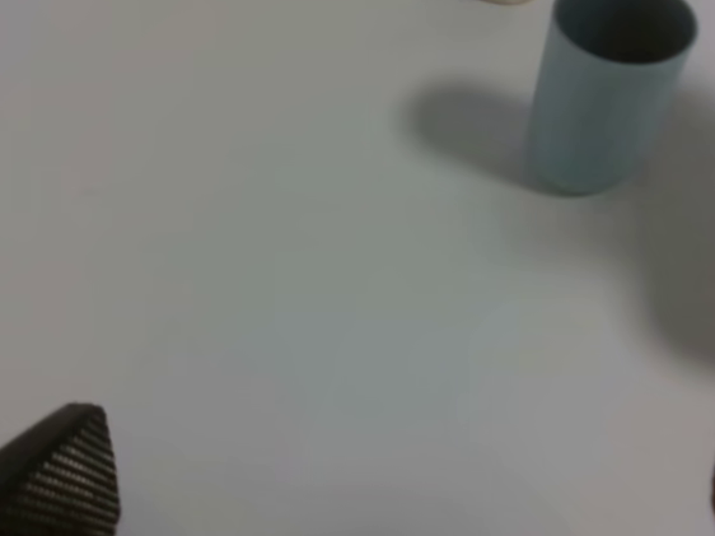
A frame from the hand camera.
Operator: what is distance of the spot at [457, 296] to the camera
Robot: The depth is 40 cm.
Operator: What's the depth of the spot at [392, 177] in this frame?
Robot: Depth: 45 cm.
Operator: the spot at [112, 158] further from lens than the spot at [626, 485]
Robot: Yes.
Operator: Can you tell me whether the spot at [341, 22] or the spot at [339, 299] is closer to the camera?
Robot: The spot at [339, 299], I think.
Operator: Checking: how far is the spot at [392, 177] from the spot at [341, 22]?
Robot: They're about 14 cm apart.
Operator: From the camera, how far is the spot at [532, 408]?
Robot: I'd estimate 37 cm.
